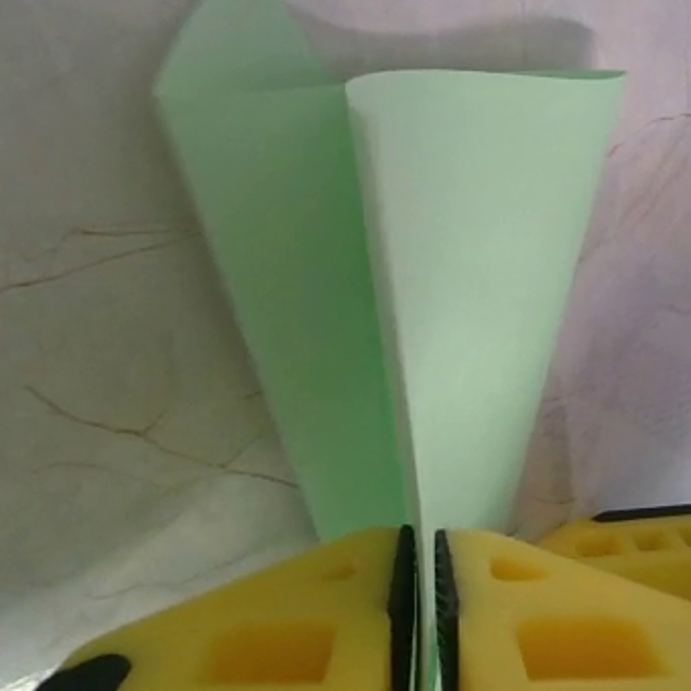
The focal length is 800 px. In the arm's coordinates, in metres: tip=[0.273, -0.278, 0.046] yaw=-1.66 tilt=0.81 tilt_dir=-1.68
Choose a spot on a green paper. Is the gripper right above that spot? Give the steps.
Green paper: at (429, 285)
Where the gripper would land: (273, 458)
Error right in the picture ≈ 0.030 m
Error up in the picture ≈ 0.017 m
Picture right, in the arm's axes = (cos(yaw), sin(yaw)) = (cos(-1.66), sin(-1.66)) = (-0.089, -0.996)
Picture up, in the arm's axes = (-sin(yaw), cos(yaw)) = (0.996, -0.089)
Move = error right × picture right + error up × picture up = 0.030 × (-0.089, -0.996) + 0.017 × (0.996, -0.089) = (0.014, -0.031) m
Target = tip + move = (0.273, -0.278) + (0.014, -0.031) = (0.287, -0.309) m
Length of the move = √(0.014² + (-0.031)²) = 0.034 m
Lined up (within 0.02 m)? 0.034 ≥ 0.02, so no
